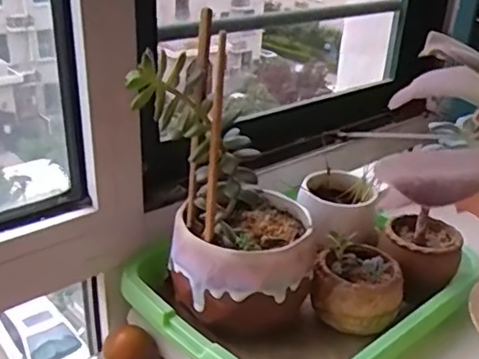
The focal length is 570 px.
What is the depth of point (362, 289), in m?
0.506
